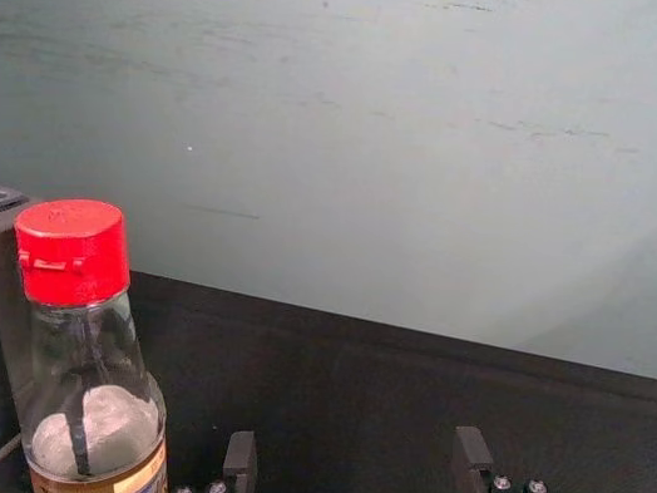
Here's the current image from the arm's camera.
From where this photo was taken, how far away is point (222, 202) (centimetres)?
Depth: 74.4 centimetres.
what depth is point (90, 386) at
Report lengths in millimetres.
Point (90, 386) sits about 157 millimetres away.
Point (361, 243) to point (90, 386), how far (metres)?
About 0.588 metres.
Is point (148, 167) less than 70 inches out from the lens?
yes
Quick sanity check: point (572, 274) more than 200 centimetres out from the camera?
no
